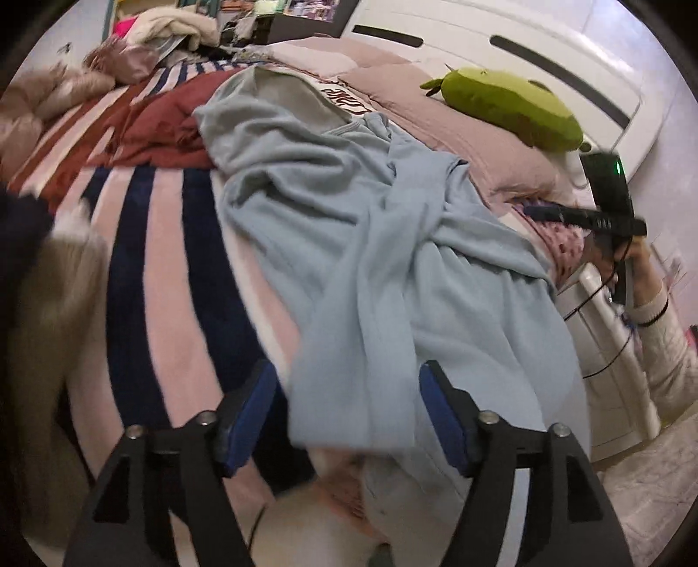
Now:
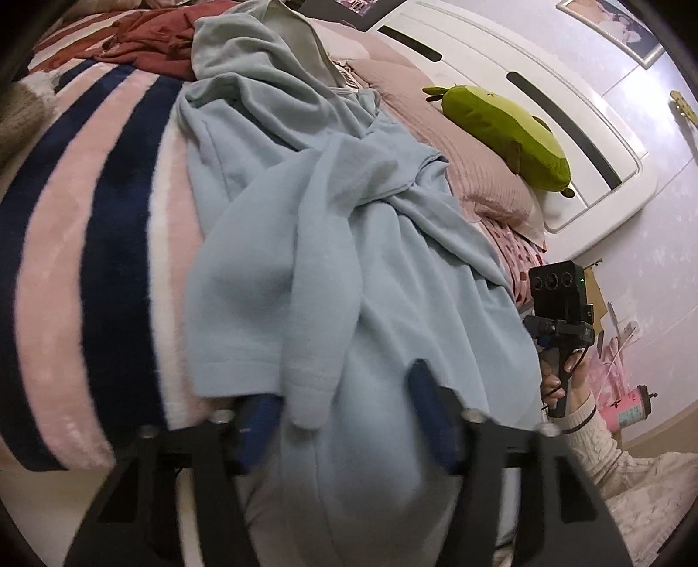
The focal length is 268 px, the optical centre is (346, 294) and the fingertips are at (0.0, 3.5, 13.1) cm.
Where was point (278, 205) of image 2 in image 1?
[349, 295]
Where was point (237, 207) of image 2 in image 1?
[321, 315]
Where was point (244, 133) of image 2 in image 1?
[295, 225]
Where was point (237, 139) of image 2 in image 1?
[292, 232]
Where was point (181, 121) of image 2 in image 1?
[234, 226]
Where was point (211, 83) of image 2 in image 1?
[243, 181]
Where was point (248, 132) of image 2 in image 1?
[298, 223]
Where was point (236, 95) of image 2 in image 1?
[268, 182]
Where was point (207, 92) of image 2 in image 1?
[242, 189]
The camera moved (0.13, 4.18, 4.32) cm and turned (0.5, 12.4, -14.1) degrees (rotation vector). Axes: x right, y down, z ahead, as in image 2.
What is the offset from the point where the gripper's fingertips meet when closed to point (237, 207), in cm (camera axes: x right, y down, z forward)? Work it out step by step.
Same point in image 1: (321, 315)
Lens distortion: too large to triangulate
Depth ~ 11.1 cm
Right of the camera ~ -5.1 cm
Down from the camera ~ -4.0 cm
From the fingertips = (right, down, depth) - fingertips = (-5.1, -4.0, 11.1) - (0.0, 3.5, 13.1) = (-5.1, -7.5, -2.0) cm
Would the fingertips close on that exact spot? no
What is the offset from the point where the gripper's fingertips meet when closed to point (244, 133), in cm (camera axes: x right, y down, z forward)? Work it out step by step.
Same point in image 1: (295, 225)
Lens distortion: too large to triangulate
Depth ~ 14.4 cm
Right of the camera ~ -6.8 cm
Down from the camera ~ -10.7 cm
From the fingertips = (right, down, depth) - fingertips = (-6.8, -10.7, 14.4) - (0.0, 3.5, 13.1) = (-6.8, -14.2, 1.3) cm
Would the fingertips close on that exact spot? no
